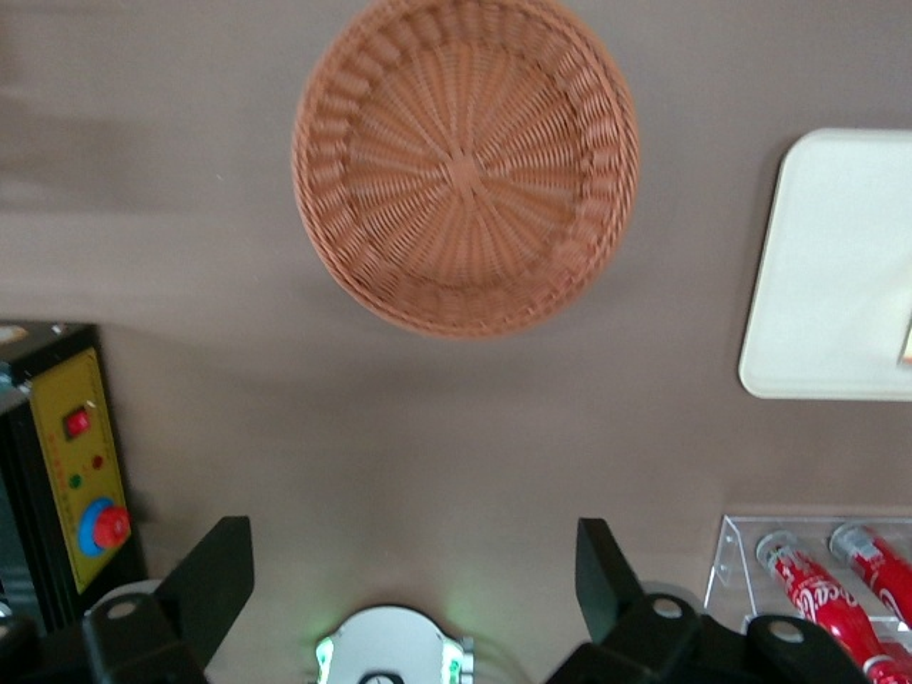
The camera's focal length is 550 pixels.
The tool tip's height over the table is 41.0cm.
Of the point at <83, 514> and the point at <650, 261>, the point at <650, 261> is lower.
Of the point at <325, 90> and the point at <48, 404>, the point at <325, 90> is lower.
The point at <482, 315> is 4.0cm above the table.
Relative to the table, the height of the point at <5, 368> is 12.4cm.
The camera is 54.7cm above the table.
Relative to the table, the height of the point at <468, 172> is 1.6cm.
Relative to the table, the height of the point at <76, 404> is 6.3cm.
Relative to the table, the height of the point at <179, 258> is 0.0cm.
